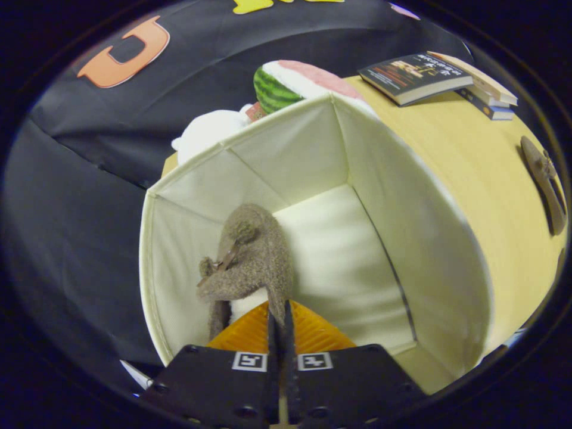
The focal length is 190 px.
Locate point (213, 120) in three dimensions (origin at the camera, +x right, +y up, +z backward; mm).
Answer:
(-130, 192, -285)

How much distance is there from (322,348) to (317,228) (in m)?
0.169

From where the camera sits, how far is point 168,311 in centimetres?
11.1

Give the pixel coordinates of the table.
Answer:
(472, 160)

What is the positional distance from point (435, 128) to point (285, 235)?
346 mm

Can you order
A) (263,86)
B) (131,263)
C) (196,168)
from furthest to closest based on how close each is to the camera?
(131,263) → (263,86) → (196,168)

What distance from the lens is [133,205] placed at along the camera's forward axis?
589mm

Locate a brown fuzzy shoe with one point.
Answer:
[251,259]

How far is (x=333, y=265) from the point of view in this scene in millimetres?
200

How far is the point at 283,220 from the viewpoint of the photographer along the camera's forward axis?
0.252m

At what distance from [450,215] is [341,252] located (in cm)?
15.1

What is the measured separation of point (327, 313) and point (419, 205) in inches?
6.19

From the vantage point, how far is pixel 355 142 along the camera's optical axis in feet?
0.459

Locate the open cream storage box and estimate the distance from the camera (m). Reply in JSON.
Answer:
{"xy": [423, 238], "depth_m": 0.093}

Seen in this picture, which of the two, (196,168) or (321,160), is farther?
(321,160)

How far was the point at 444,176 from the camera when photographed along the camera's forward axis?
0.197m

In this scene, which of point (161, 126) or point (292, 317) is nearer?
point (292, 317)

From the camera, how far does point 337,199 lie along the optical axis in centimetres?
23.6

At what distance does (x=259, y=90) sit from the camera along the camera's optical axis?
262 mm

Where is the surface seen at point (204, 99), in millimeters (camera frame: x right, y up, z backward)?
(-246, 400, -440)
